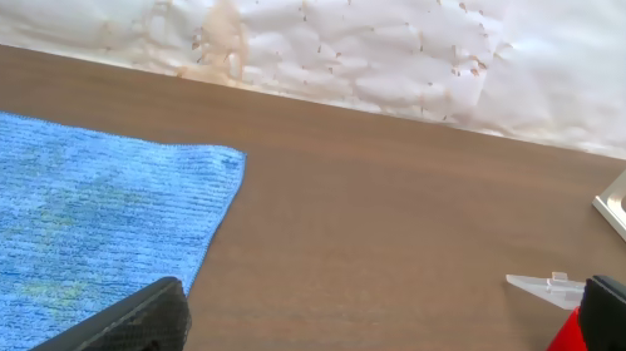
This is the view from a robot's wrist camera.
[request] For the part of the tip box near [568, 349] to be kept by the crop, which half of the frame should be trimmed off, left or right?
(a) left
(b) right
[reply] a
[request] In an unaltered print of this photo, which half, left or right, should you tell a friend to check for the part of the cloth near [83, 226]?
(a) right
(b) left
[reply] b
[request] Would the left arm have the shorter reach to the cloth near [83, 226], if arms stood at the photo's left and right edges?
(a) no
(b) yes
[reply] b
